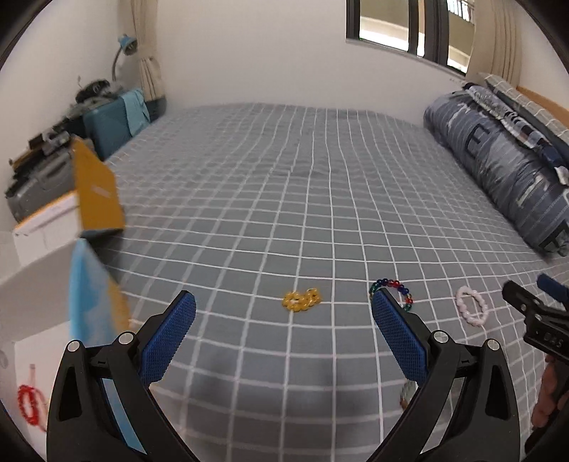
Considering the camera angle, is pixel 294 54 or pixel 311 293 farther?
pixel 294 54

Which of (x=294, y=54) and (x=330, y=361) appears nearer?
(x=330, y=361)

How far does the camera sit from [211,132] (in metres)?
0.761

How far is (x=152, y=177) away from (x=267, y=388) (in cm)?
58.6

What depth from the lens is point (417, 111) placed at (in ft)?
2.775

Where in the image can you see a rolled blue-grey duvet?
[505, 171]

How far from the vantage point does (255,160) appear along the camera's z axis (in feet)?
1.937

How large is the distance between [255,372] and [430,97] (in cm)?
129.5

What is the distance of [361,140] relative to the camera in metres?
0.733

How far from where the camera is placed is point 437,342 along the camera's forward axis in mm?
60

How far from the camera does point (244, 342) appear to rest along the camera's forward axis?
8.55 inches

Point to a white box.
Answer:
(39,284)

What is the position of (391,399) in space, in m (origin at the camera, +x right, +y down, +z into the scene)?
(0.114, 0.175, 0.159)

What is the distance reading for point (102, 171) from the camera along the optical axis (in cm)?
26.2

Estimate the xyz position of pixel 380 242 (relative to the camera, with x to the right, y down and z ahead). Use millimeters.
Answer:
(167, 15, 348)

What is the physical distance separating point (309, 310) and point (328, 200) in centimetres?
26.2

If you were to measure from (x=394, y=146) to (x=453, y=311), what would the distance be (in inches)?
27.05

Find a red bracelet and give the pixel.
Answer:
(30,409)

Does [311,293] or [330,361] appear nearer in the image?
[330,361]

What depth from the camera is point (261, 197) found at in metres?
0.448
